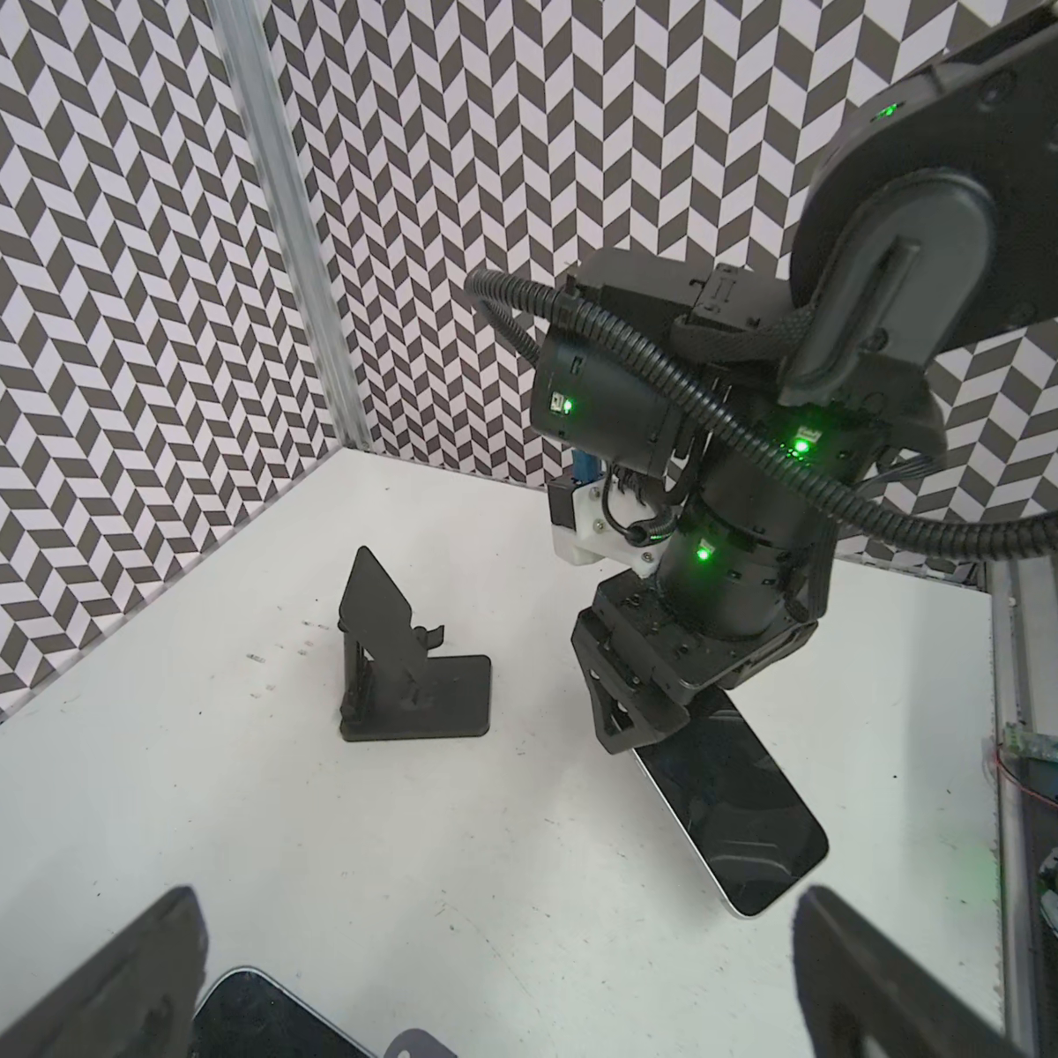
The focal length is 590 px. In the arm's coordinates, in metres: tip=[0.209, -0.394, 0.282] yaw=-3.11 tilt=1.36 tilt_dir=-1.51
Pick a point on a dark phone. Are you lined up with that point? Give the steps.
Dark phone: at (759, 839)
Spot straight below the gripper: below the image
Error right in the image ≈ 0.113 m
Error up in the image ≈ 0.111 m
Image right, in the arm's axes = (cos(yaw), sin(yaw)) = (cos(-3.11), sin(-3.11)) = (-1.000, -0.032)
Image up, in the arm's axes = (-sin(yaw), cos(yaw)) = (0.032, -1.000)
Move = error right * image right + error up * image up = 0.113 * (-1.000, -0.032) + 0.111 * (0.032, -1.000) = (-0.109, -0.115) m
Target = tip + move = (0.209, -0.394) + (-0.109, -0.115) = (0.100, -0.509) m
Length of the move = sqrt((-0.109)^2 + (-0.115)^2) = 0.158 m
Lined up (within 0.02 m)? 0.158 >= 0.02, so no
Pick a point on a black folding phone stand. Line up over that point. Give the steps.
Black folding phone stand: at (413, 696)
Spot straight below the gripper: below the image
Error right in the image ≈ -0.077 m
Error up in the image ≈ 0.243 m
Image right, in the arm's axes = (cos(yaw), sin(yaw)) = (cos(-3.11), sin(-3.11)) = (-1.000, -0.032)
Image up, in the arm's axes = (-sin(yaw), cos(yaw)) = (0.032, -1.000)
Move = error right * image right + error up * image up = -0.077 * (-1.000, -0.032) + 0.243 * (0.032, -1.000) = (0.085, -0.241) m
Target = tip + move = (0.209, -0.394) + (0.085, -0.241) = (0.294, -0.635) m
Length of the move = sqrt(0.085^2 + (-0.241)^2) = 0.256 m
Lined up before the move (within 0.02 m)? 0.256 >= 0.02, so no
